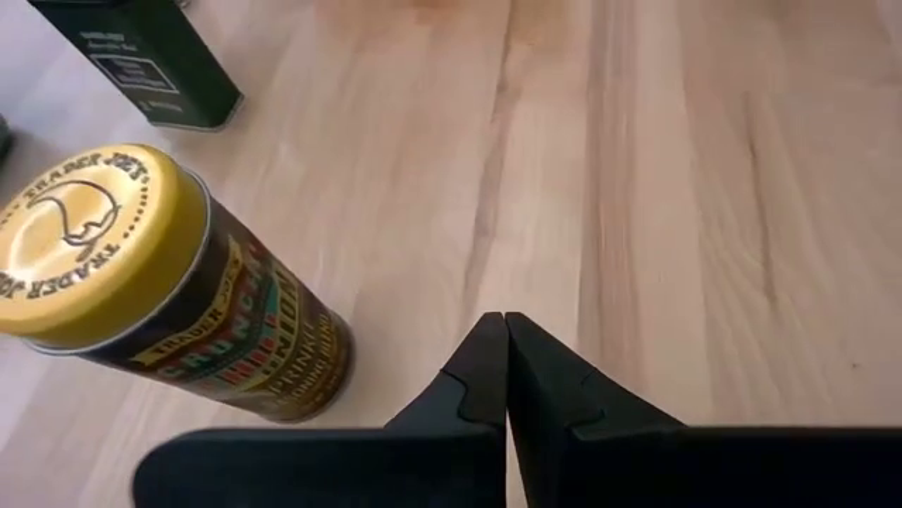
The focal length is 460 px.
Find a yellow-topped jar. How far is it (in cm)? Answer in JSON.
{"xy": [134, 268], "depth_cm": 9.1}
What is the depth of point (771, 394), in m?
0.156
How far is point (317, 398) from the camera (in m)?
0.170
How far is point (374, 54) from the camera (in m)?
0.276
